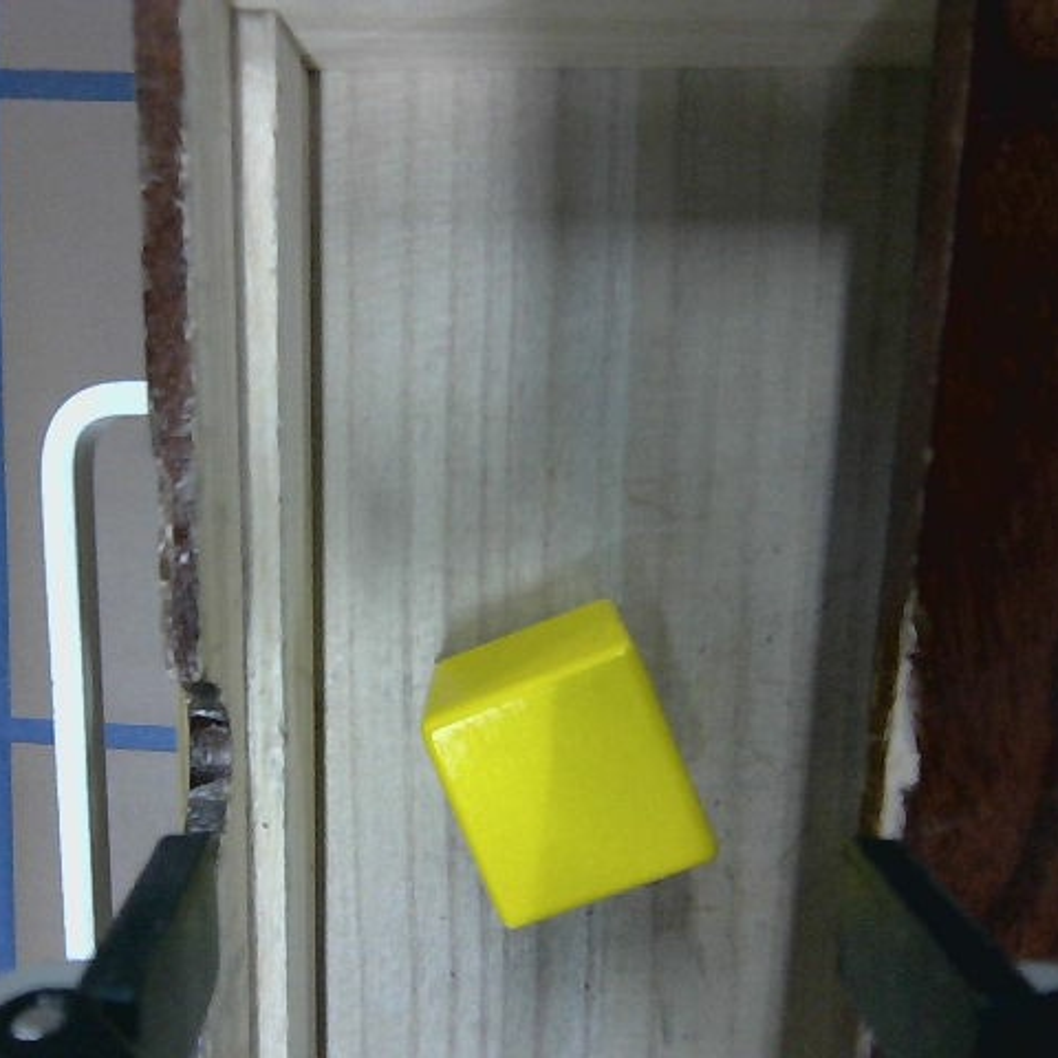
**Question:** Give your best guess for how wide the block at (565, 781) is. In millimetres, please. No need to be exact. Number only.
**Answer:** 48

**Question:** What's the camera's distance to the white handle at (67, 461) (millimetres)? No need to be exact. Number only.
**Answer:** 222

